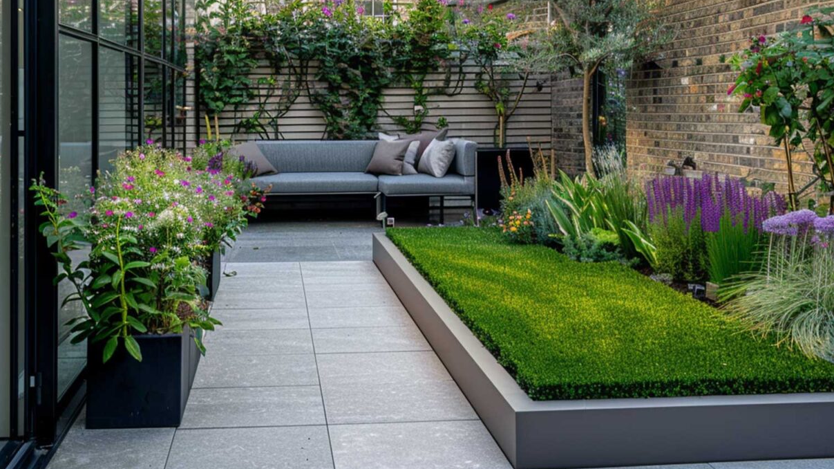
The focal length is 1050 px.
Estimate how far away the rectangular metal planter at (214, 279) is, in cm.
695.7
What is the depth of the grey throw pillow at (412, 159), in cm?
1184.4
